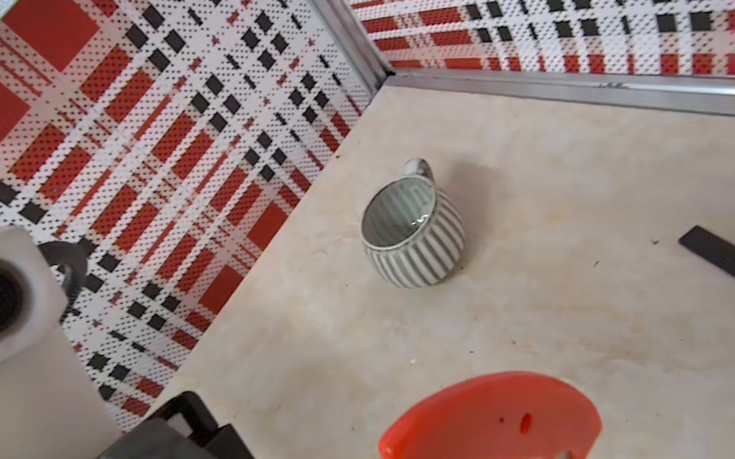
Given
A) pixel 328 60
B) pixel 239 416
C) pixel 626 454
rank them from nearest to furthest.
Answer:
pixel 626 454 → pixel 239 416 → pixel 328 60

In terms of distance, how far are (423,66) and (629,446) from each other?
1.953 feet

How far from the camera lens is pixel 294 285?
651 millimetres

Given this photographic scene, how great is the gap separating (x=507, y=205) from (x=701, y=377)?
237 millimetres

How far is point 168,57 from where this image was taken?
668mm

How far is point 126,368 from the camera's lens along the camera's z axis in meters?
0.71

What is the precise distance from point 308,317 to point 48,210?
13.03 inches

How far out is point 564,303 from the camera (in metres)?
0.44

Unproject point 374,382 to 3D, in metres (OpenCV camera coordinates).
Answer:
(0.008, 0.143, 0.497)

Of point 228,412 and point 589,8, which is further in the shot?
point 228,412

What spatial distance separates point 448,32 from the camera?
70.9 cm

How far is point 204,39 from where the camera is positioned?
2.271ft

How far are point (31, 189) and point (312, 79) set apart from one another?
0.41 m

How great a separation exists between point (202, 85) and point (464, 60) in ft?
1.18

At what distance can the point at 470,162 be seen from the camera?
0.60 meters

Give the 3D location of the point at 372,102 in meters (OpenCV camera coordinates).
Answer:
(0.009, -0.178, 0.794)

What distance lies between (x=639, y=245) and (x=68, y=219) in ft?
2.06

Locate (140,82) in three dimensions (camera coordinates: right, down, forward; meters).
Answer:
(-0.279, -0.168, 0.653)

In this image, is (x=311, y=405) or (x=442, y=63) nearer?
(x=311, y=405)

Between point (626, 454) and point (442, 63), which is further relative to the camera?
point (442, 63)

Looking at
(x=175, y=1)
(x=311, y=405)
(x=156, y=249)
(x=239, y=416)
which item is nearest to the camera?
(x=311, y=405)

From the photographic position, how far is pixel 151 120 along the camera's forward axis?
670mm

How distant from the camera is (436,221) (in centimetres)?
48.0
